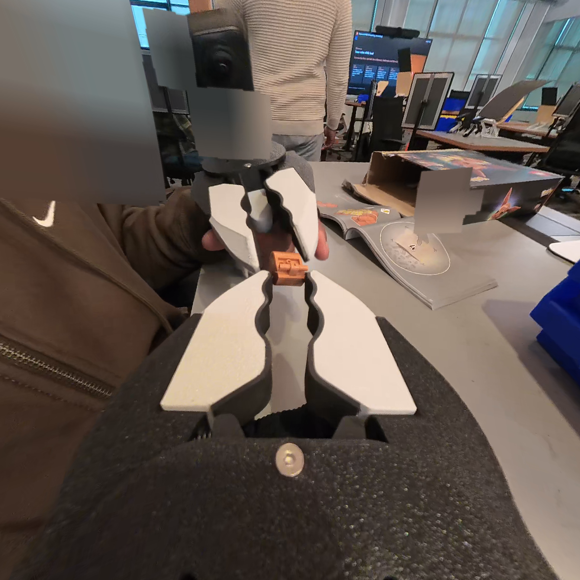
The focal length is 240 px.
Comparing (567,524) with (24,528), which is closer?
(24,528)

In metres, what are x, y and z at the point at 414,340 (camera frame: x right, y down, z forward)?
(0.126, 0.051, 0.246)

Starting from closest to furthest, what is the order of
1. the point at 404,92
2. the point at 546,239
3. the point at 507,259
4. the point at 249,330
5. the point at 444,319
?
the point at 249,330 → the point at 444,319 → the point at 507,259 → the point at 546,239 → the point at 404,92

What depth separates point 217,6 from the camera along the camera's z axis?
0.901 meters

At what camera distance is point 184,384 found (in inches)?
2.69

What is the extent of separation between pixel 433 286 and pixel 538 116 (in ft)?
17.058

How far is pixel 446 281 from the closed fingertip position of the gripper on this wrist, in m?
0.272

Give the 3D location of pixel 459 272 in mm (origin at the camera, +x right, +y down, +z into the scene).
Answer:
(236, -25, 339)

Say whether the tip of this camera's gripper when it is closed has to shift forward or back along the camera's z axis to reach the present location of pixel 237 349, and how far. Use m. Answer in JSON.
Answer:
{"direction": "back", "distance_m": 0.065}

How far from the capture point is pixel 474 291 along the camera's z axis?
0.310 metres

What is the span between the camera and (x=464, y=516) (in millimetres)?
43

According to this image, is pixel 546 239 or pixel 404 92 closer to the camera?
pixel 546 239

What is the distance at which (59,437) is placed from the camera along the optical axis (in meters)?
0.133

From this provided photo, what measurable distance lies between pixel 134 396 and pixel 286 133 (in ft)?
3.968

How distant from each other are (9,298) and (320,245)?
0.653 ft

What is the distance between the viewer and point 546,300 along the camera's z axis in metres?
0.228

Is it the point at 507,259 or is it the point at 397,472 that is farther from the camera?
the point at 507,259

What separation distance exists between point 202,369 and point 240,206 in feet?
0.415

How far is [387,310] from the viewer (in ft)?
0.910

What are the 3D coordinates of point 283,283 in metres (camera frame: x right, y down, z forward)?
(-0.003, -0.004, 0.135)

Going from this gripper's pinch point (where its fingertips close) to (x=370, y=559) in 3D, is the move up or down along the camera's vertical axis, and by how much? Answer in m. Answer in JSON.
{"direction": "down", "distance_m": 0.051}

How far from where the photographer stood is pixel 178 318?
0.265 m

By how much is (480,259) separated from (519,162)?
9.122ft

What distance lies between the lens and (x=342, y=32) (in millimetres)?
917

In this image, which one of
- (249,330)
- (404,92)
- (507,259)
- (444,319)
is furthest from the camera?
(404,92)

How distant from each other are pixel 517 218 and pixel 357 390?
26.06 inches

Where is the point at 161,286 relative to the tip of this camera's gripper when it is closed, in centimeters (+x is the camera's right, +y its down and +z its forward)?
(-18.1, 0.3, 19.8)
